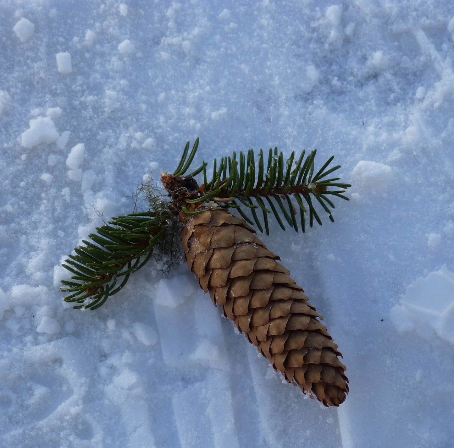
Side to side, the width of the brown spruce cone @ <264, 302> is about 35mm.
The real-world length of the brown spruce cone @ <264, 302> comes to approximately 120mm.
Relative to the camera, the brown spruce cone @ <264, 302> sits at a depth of 329mm.
